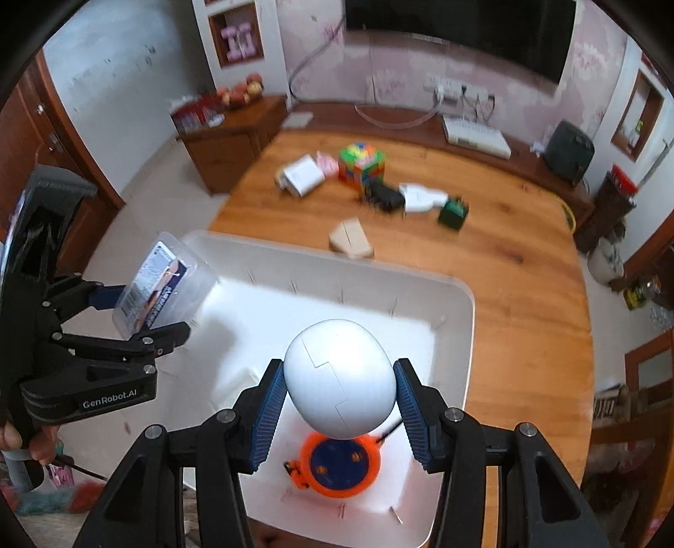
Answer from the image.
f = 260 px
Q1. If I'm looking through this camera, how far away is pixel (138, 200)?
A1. Approx. 147 cm.

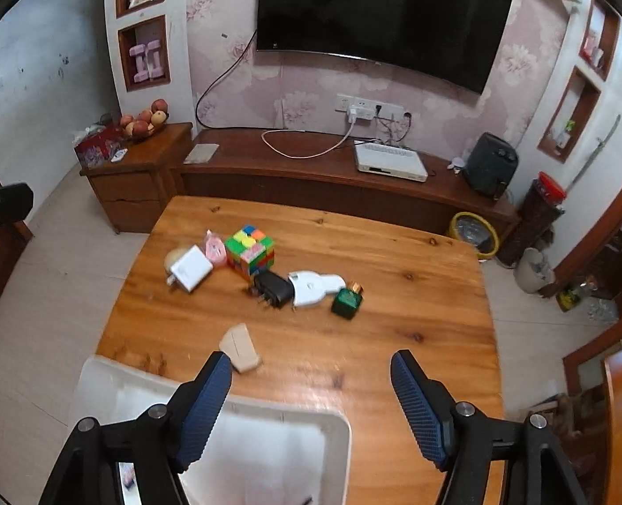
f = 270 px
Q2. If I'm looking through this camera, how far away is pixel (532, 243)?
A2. Approx. 122 cm.

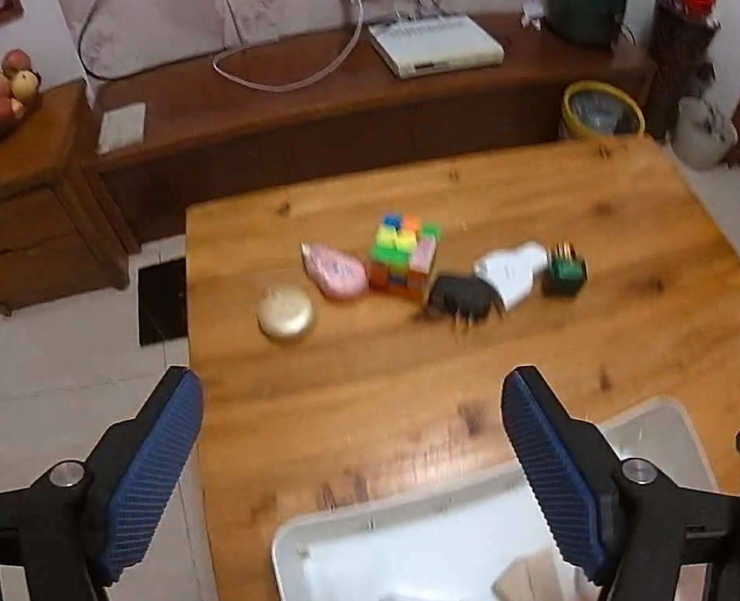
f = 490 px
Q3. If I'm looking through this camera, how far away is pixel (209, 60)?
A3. Approx. 123 cm.

